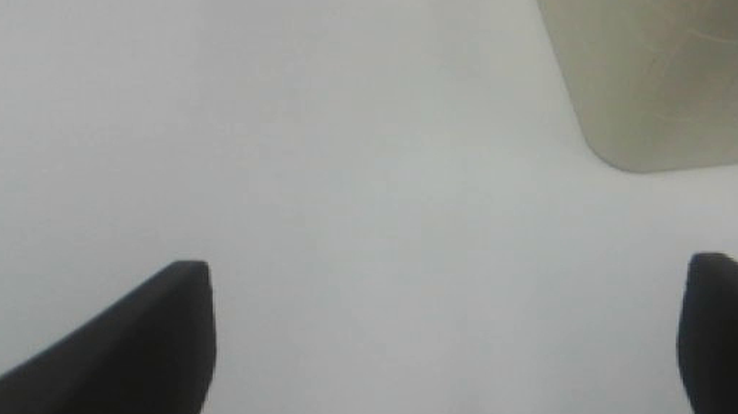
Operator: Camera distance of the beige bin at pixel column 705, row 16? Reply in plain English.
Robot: 12.0 in or so.
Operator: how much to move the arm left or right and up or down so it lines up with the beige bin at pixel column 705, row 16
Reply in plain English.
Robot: It needs 4.5 in to the right and 0.2 in up.
